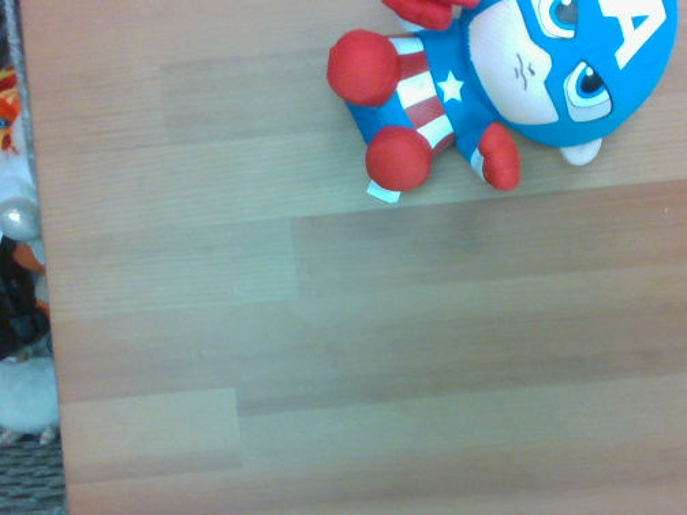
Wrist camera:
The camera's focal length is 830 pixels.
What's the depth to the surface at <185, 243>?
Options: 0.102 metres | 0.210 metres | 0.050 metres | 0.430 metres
0.430 metres
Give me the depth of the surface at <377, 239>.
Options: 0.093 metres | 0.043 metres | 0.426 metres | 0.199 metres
0.426 metres
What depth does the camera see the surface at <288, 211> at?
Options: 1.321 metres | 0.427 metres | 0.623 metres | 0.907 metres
0.427 metres
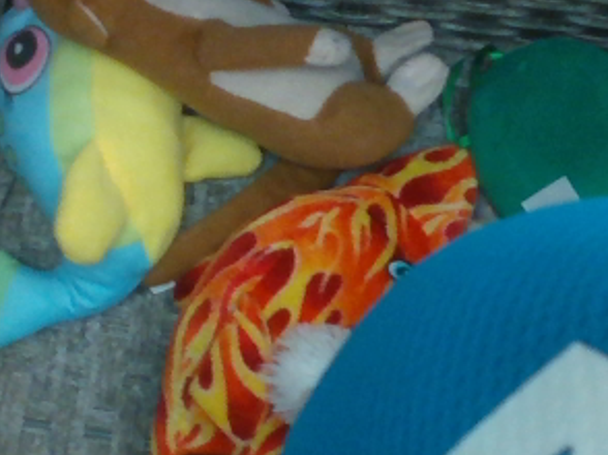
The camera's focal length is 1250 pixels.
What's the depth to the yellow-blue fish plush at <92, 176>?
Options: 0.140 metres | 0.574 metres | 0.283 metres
0.574 metres
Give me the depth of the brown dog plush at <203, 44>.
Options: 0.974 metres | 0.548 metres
0.548 metres
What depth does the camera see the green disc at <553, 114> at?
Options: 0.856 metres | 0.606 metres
0.606 metres
